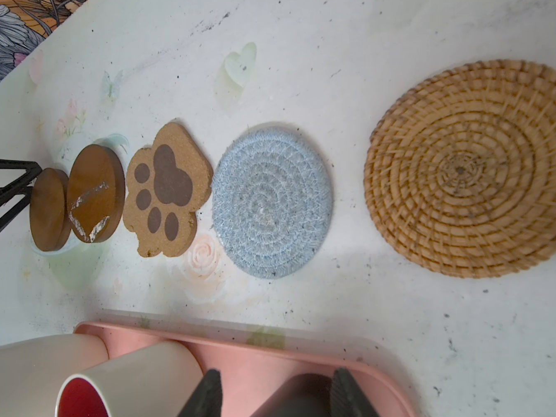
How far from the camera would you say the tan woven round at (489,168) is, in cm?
~14.7 centimeters
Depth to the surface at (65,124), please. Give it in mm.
~394 millimeters
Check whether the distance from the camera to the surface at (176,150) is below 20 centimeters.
nope
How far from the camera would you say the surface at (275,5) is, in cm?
~22.9 centimeters
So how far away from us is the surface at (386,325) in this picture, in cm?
~16.9 centimeters
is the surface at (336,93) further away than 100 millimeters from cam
yep
